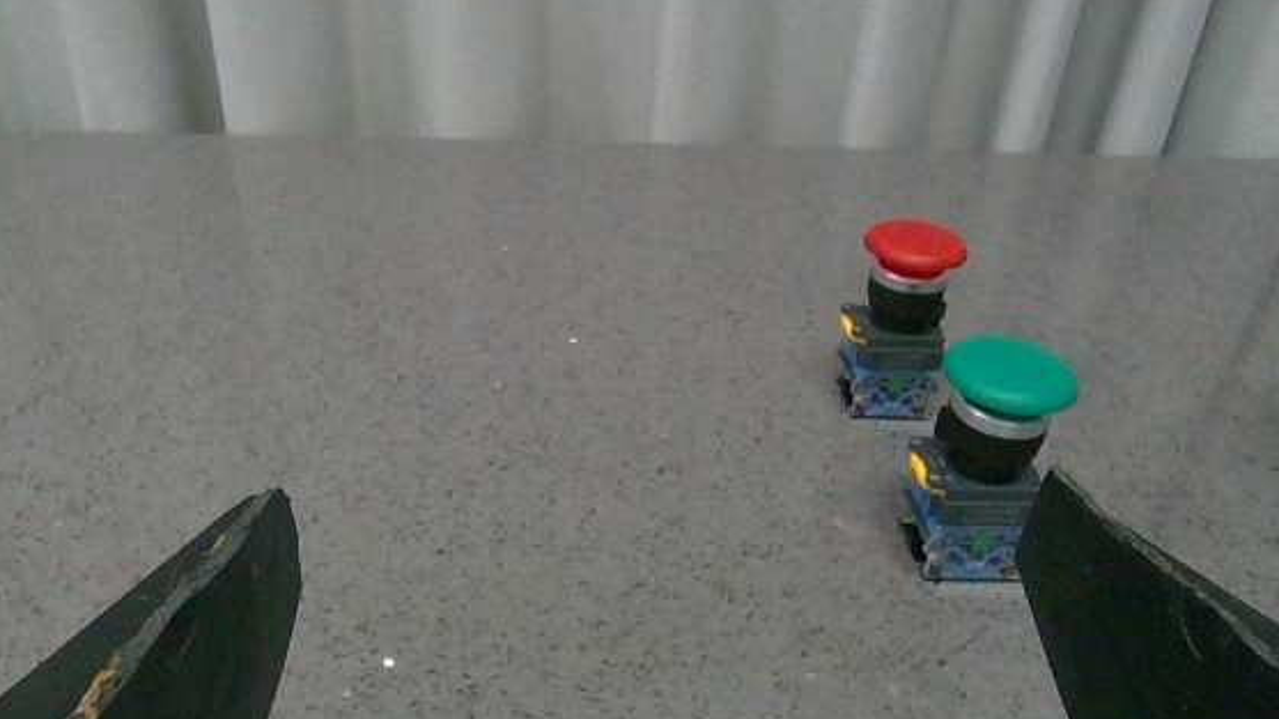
Judging by the image, how wide do you think the red-capped switch at (915, 246) is in meters?
0.036 meters
Work out which of the red-capped switch at (915, 246) and the green-capped switch at (1009, 375) is closer to the camera.
the green-capped switch
